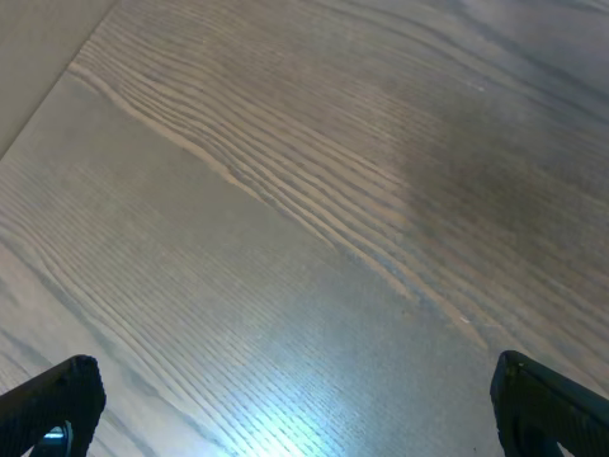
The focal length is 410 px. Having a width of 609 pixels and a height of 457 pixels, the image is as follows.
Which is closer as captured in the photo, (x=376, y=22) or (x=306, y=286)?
(x=306, y=286)

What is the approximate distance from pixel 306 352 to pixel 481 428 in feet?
0.455

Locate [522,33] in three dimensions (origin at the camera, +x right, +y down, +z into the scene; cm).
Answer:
(18.5, -16.6, 35.7)

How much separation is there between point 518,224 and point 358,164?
13.5cm

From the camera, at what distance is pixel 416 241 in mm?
338

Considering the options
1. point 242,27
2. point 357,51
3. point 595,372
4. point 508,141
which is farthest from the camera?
point 242,27

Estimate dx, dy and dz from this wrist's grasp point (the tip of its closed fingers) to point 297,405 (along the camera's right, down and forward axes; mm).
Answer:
(-1, 108, 235)

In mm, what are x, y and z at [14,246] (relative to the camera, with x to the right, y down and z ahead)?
(-310, 20, 423)

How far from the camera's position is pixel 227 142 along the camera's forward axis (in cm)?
39.5

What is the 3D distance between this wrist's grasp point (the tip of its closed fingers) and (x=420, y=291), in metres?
0.254

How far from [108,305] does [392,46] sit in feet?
1.182

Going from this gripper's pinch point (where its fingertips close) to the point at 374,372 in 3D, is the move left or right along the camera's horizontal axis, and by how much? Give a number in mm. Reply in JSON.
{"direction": "right", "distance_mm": 60}

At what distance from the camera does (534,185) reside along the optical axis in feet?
1.079

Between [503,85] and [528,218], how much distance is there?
116 millimetres

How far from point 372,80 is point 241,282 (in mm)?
217

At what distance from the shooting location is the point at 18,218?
16.94 inches

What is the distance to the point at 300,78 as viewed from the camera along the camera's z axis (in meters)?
0.393

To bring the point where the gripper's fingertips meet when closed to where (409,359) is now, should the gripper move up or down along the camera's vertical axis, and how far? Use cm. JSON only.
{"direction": "down", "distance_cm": 6.7}

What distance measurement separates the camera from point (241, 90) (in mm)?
404

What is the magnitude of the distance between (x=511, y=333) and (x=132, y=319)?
0.321 m

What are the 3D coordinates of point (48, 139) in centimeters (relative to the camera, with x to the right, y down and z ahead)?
(-28.5, -10.0, 44.4)

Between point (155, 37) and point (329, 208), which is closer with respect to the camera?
point (329, 208)

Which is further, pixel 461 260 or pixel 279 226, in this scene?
pixel 279 226

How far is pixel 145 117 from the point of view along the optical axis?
42.2cm

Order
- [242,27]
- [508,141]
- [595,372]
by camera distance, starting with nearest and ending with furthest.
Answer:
[595,372]
[508,141]
[242,27]

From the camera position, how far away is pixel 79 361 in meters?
0.086

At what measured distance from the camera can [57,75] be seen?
1.507ft
